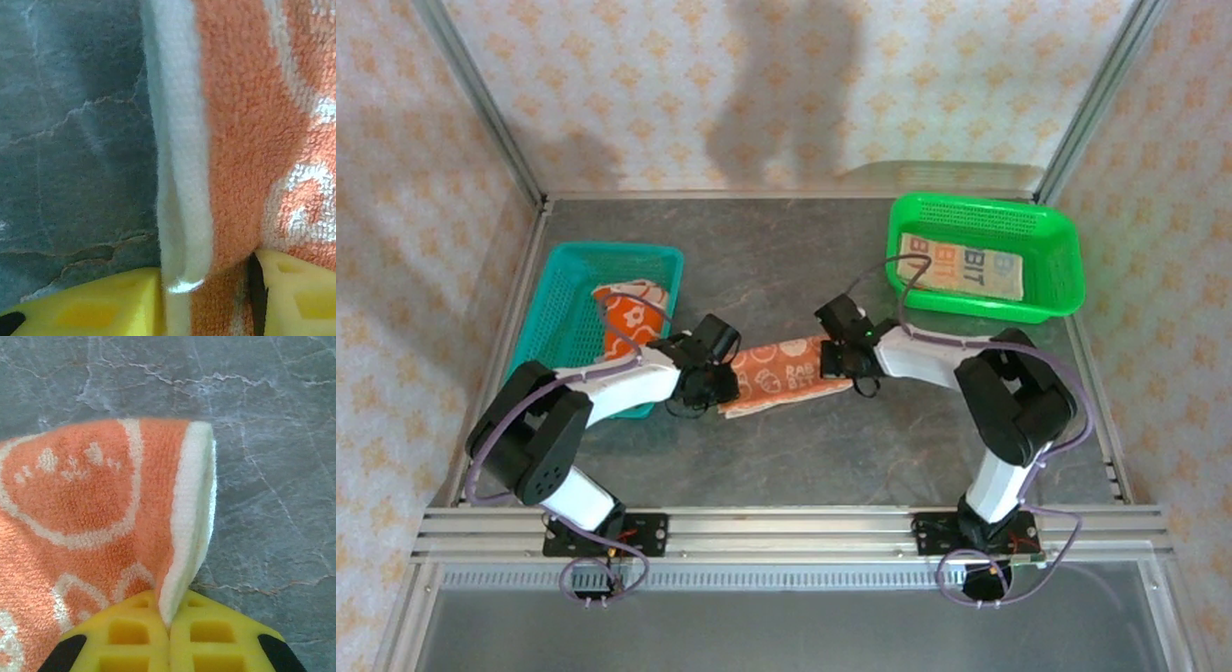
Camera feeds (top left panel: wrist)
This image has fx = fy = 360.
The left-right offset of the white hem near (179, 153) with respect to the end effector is 0.5 centimeters left.
